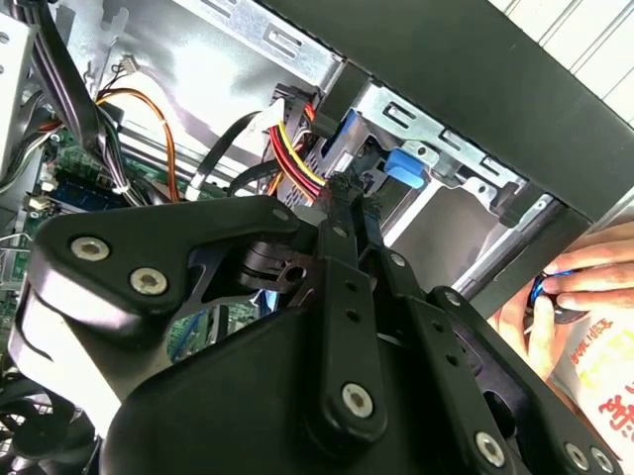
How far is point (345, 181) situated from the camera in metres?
0.15

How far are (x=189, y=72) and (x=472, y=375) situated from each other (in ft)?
0.90

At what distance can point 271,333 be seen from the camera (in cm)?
7.8

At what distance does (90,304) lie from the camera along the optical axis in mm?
65

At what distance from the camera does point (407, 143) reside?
156 mm

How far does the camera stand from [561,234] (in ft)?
0.56

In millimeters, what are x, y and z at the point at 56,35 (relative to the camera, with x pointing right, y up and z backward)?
(-98, 76, -148)

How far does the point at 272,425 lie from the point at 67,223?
52mm

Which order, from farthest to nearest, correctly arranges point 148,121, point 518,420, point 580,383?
1. point 580,383
2. point 148,121
3. point 518,420

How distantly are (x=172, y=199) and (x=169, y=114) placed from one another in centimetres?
7.2

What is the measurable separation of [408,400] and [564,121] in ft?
0.40

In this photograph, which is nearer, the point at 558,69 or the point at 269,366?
the point at 269,366

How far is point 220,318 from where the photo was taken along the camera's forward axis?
341 millimetres

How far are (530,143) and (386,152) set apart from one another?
54 millimetres

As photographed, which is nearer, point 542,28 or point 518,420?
point 518,420

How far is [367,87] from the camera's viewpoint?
13.3 centimetres

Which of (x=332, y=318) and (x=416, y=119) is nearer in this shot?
(x=332, y=318)

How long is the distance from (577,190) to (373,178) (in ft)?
0.27

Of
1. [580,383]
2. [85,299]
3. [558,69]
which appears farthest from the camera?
[580,383]

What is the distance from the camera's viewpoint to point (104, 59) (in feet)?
0.71

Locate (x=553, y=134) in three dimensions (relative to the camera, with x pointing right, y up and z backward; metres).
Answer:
(0.088, 0.038, -0.144)

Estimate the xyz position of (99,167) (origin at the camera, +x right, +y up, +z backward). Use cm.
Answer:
(-16.3, 5.1, -29.4)

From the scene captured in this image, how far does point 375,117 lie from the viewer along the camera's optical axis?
0.14 m
